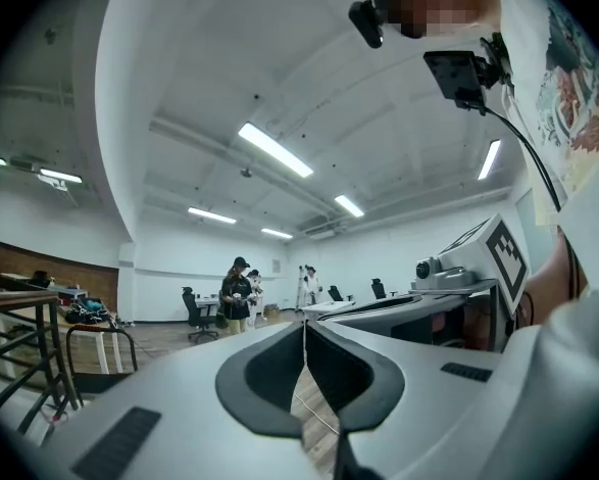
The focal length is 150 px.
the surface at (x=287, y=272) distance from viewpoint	7.03 m
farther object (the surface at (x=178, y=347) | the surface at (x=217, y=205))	The surface at (x=217, y=205)
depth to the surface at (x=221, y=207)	3.96 m
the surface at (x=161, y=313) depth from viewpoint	3.27 m
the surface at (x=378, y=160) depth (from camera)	3.15 m
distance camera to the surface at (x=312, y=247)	6.26 m
